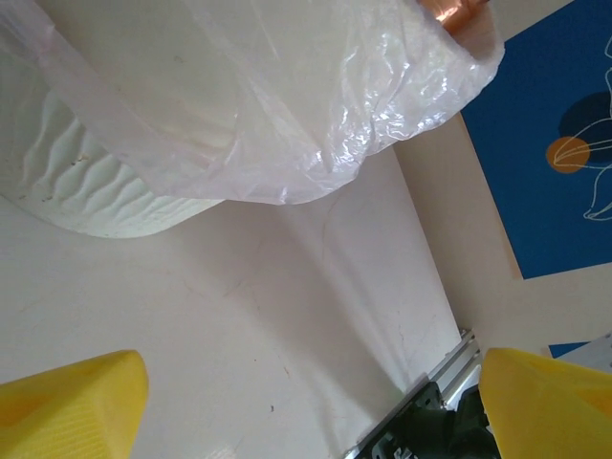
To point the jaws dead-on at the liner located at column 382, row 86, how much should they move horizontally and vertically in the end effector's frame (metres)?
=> 0.023 m to the right, 0.061 m up
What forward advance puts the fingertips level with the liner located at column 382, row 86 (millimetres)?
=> 62 mm
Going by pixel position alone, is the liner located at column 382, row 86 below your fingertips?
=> no
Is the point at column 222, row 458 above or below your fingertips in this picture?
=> below
